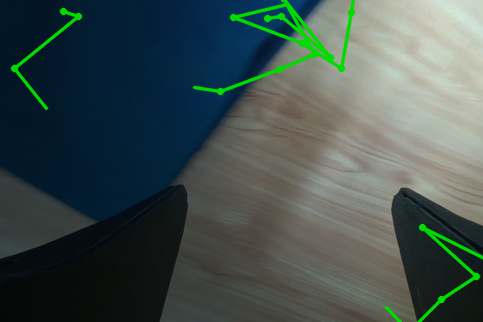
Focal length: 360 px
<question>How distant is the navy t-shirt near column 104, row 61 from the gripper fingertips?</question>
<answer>approx. 14.3 cm</answer>
